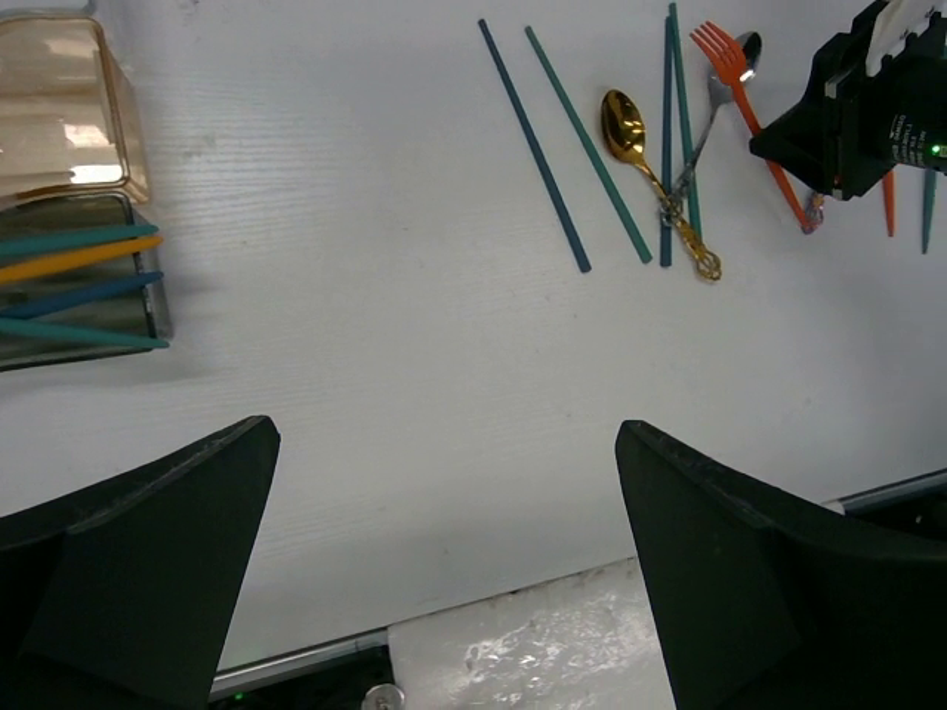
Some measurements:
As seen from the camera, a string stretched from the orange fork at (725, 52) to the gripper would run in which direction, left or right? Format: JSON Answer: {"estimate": "left"}
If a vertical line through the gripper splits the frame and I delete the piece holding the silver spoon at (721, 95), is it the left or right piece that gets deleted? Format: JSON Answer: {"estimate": "right"}
